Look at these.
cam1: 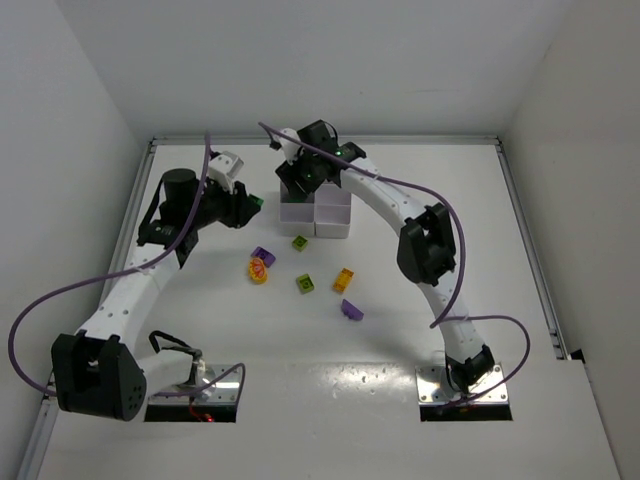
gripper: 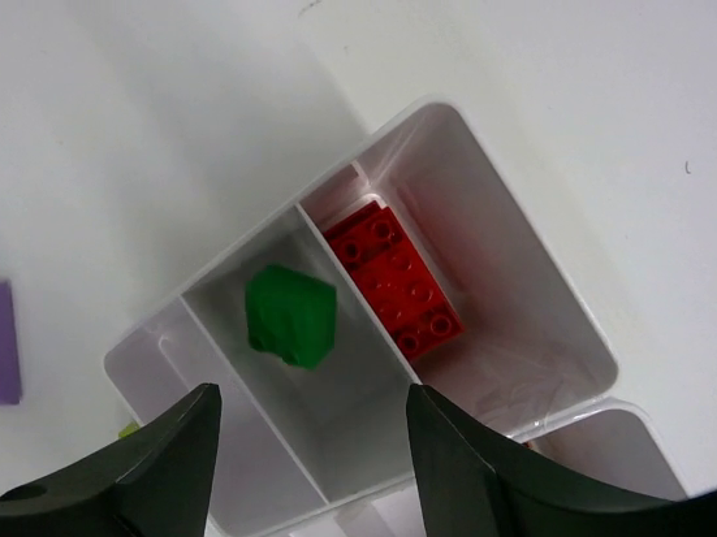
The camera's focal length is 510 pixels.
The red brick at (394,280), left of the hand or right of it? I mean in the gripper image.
right
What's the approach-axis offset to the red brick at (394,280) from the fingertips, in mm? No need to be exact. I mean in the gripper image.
77 millimetres
